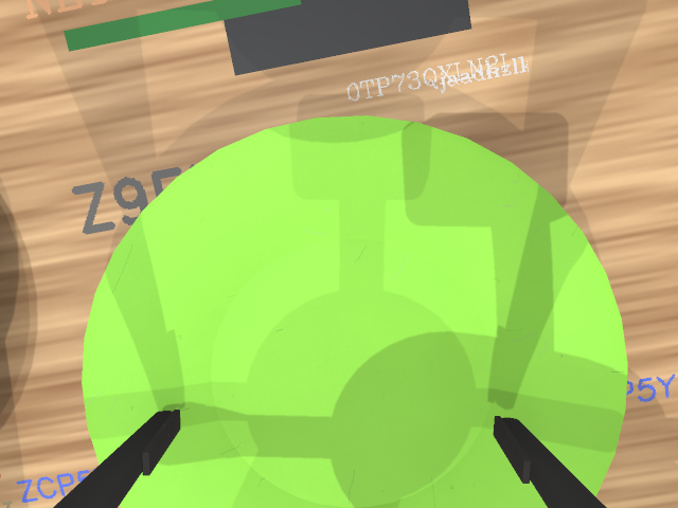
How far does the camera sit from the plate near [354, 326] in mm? From the look of it, the plate near [354, 326] is 160 millimetres from the camera.
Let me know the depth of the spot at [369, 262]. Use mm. The spot at [369, 262] appears at a camera distance of 156 millimetres.
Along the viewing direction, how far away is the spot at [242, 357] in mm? Seen from the camera, the spot at [242, 357] lies at a depth of 162 millimetres.
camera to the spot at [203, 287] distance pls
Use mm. The spot at [203, 287] appears at a camera distance of 154 millimetres.
